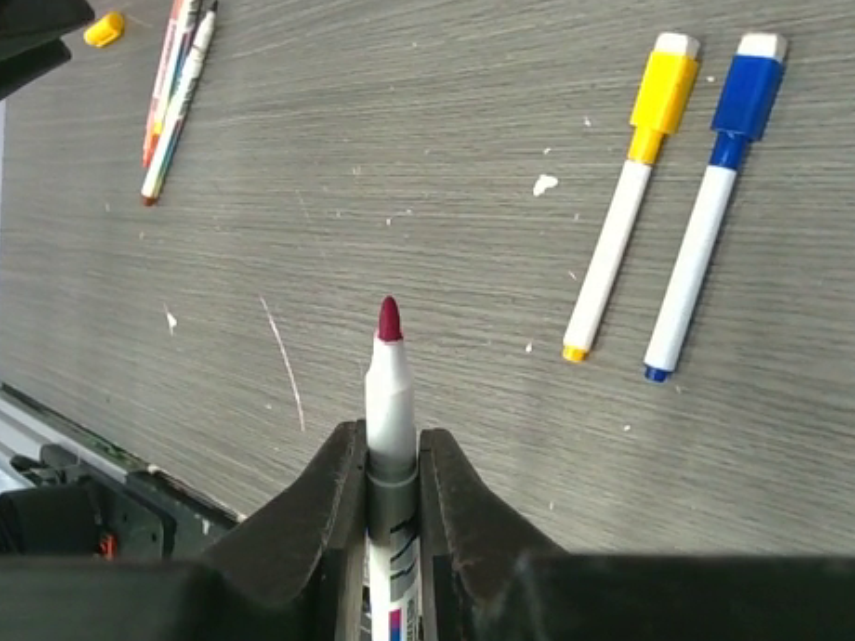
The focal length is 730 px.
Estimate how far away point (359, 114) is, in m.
0.346
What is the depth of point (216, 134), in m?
0.428
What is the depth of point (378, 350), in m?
0.114
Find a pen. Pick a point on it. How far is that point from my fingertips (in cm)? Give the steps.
Where the fingertips would meet: at (393, 441), depth ~ 14.9 cm
Pen: at (755, 71), depth ~ 21.5 cm
Ahead = object depth - fingertip depth = 21.5 - 14.9 = 6.6 cm
Right of the fingertips ~ 10.7 cm
Down from the fingertips ~ -10.2 cm
Distance = sqrt(ahead**2 + right**2 + down**2) = sqrt(6.6**2 + 10.7**2 + (-10.2)**2) = 16.2 cm
